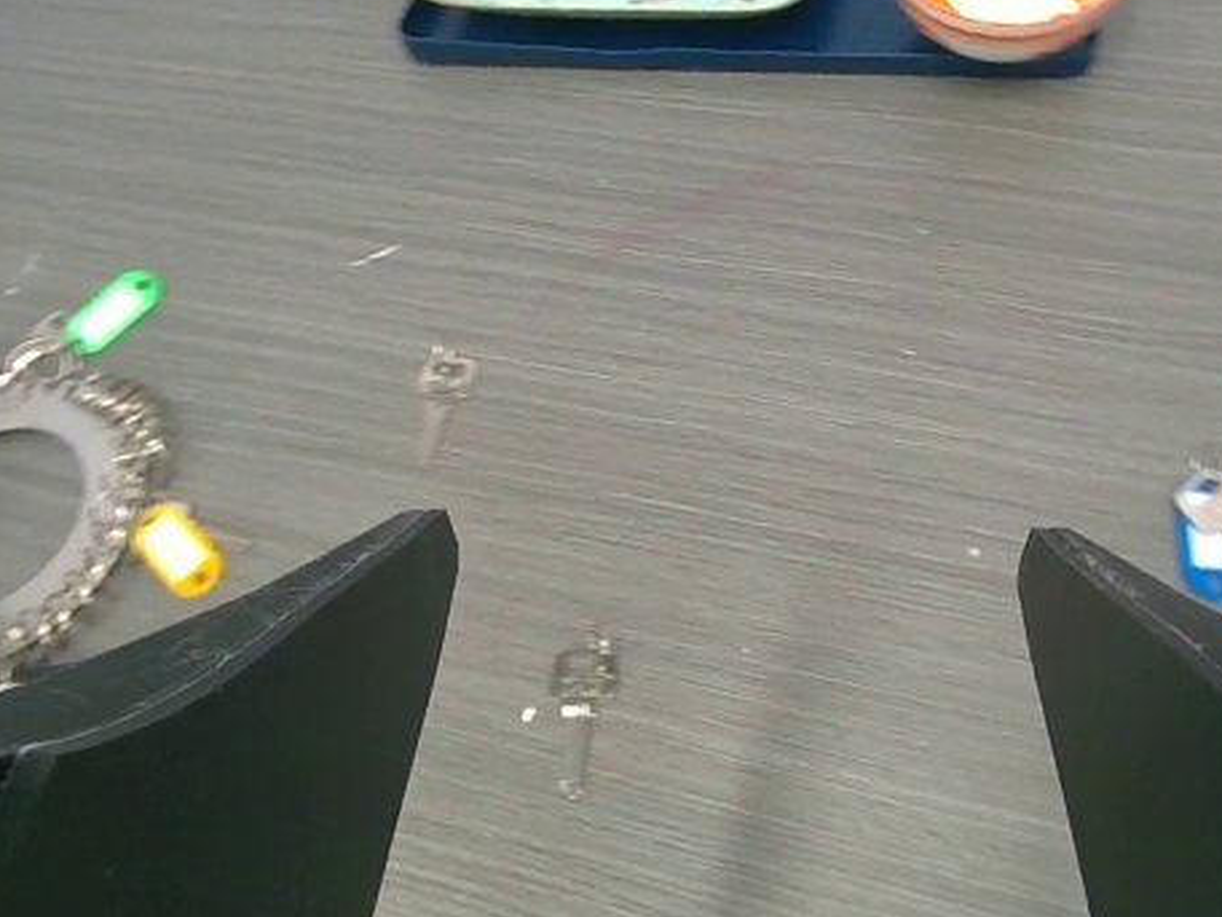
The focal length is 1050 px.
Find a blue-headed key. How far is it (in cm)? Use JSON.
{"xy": [1204, 540], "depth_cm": 37.4}
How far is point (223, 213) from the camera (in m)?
0.52
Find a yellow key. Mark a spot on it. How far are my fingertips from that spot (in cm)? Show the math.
Where the fingertips would meet: at (729, 555), depth: about 14.9 cm
Yellow key: at (175, 548), depth: about 41.9 cm
Ahead = object depth - fingertip depth = 41.9 - 14.9 = 27.0 cm
Right of the fingertips: about -22.8 cm
Down from the fingertips: about 3.1 cm
Distance = sqrt(ahead^2 + right^2 + down^2) = sqrt(27.0^2 + (-22.8)^2 + 3.1^2) = 35.5 cm
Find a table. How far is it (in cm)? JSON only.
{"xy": [730, 859], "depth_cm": 34.3}
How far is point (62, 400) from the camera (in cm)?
47.1
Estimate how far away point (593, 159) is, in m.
0.51
